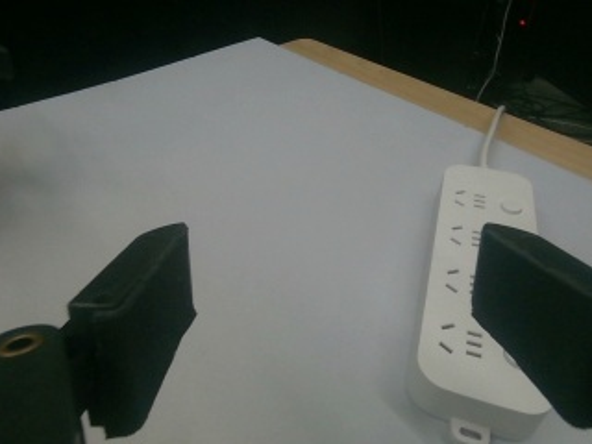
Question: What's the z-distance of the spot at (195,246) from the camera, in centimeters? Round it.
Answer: About 32 cm.

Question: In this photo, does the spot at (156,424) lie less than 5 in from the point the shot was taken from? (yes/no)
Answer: No.

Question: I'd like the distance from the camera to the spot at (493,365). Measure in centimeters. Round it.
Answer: About 21 cm.

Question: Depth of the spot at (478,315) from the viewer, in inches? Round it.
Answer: About 4 in.

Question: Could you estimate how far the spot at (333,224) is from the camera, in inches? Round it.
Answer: About 13 in.

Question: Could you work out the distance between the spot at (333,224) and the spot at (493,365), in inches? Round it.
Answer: About 6 in.

